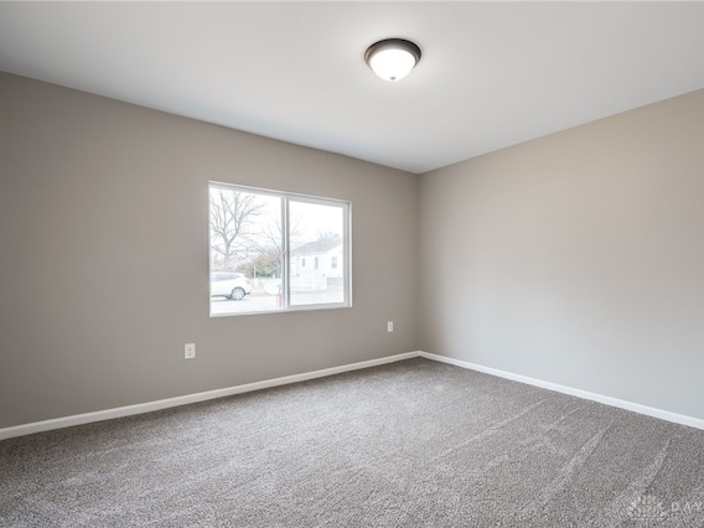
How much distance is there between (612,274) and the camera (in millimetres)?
2980

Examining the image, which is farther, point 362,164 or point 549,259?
point 362,164

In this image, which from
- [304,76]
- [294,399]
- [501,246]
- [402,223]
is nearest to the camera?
[304,76]

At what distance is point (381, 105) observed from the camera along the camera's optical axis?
9.57 feet

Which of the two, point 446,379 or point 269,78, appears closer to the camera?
point 269,78

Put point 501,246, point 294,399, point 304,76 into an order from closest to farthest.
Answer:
point 304,76 → point 294,399 → point 501,246

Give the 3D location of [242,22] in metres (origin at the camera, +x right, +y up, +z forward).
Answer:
(-0.59, 1.30, 2.01)

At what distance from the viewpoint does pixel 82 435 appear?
2.58m

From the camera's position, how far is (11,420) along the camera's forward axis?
8.42 feet

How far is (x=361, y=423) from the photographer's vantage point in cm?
272

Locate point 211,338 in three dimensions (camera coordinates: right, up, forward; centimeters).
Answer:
(-124, -66, 331)

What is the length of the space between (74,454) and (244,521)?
4.50ft

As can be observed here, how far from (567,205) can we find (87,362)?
164 inches

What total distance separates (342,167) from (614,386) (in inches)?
132

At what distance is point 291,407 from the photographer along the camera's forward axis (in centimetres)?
307

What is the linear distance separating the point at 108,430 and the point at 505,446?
270 cm

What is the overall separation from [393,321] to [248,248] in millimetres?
2026

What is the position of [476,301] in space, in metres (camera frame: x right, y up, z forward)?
(1.43, -0.43, 4.10)

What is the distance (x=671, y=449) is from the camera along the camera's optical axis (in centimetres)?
220

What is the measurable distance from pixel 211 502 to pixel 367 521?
0.78 metres

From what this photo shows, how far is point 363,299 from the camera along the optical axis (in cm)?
434

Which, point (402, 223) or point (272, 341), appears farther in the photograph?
point (402, 223)

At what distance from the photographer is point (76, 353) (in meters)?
2.76
